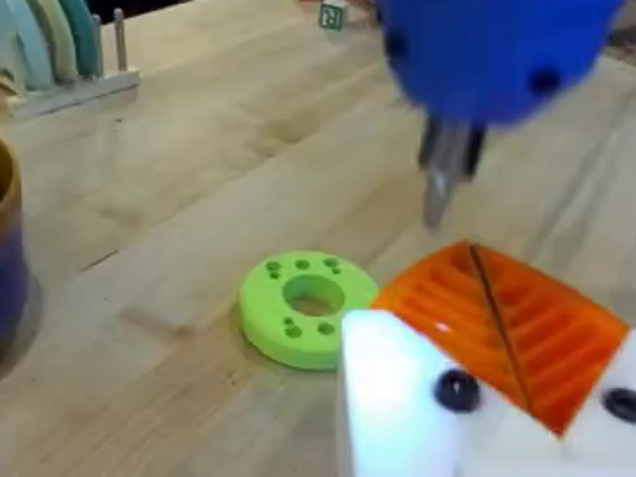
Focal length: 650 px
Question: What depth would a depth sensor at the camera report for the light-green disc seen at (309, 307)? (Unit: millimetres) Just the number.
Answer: 406

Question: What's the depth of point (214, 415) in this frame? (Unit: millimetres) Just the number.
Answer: 337

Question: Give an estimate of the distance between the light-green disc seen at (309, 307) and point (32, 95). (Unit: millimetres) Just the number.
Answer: 328

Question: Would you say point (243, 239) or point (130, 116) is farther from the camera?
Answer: point (130, 116)

